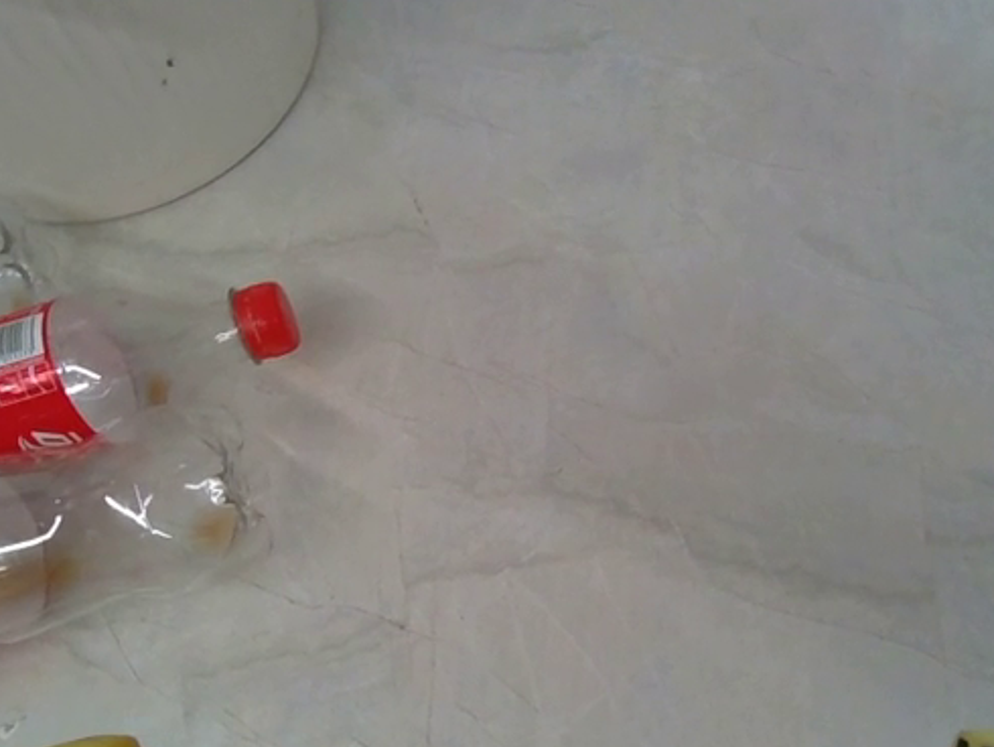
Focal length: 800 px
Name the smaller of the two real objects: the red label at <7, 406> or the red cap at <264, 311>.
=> red cap
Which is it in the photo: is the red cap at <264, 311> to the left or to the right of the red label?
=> right
